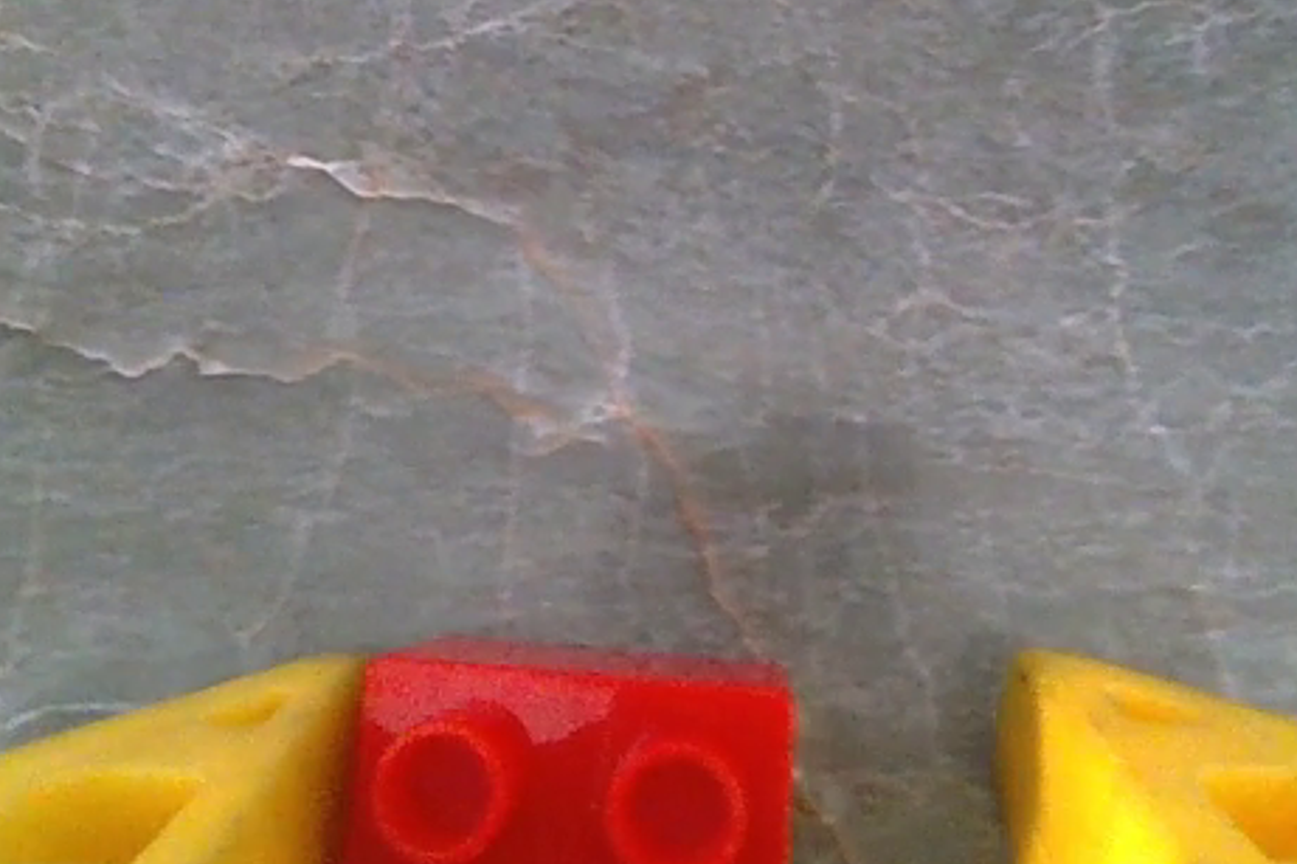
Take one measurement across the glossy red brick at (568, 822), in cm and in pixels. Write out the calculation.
Actual span ≈ 3.0 cm
Edges: (346, 814), (784, 830)
Apparent span = √((784 - 346)² + (830 - 814)²) = 438 px
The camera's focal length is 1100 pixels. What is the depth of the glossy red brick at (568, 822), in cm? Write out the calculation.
Depth = focal length × actual span / apparent span = 1100 × 3.0 / 438 = 7.5 cm
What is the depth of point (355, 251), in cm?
10.7
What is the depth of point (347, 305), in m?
0.106
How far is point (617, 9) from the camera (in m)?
0.111
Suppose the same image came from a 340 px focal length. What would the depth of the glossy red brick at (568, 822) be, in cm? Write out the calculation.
Depth = focal length × actual span / apparent span = 340 × 3.0 / 438 = 2.3 cm
